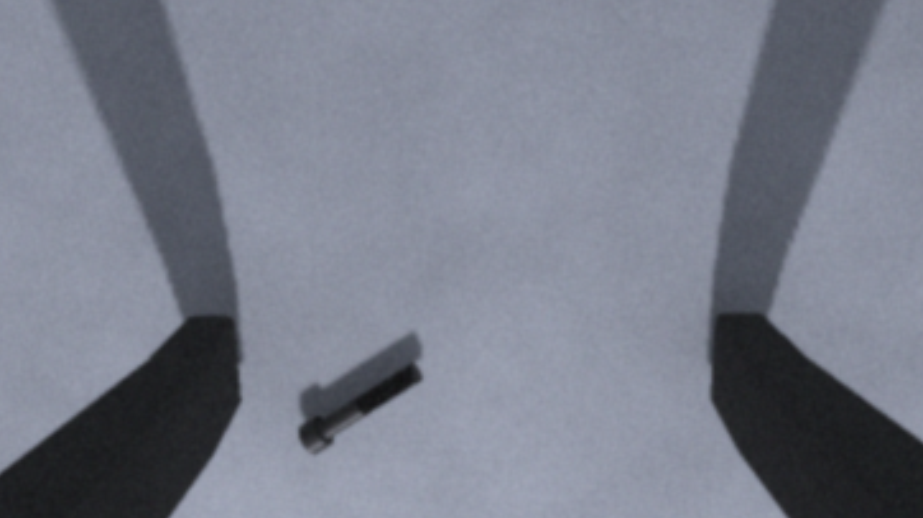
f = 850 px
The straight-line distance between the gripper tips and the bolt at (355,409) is 0.9 inches.
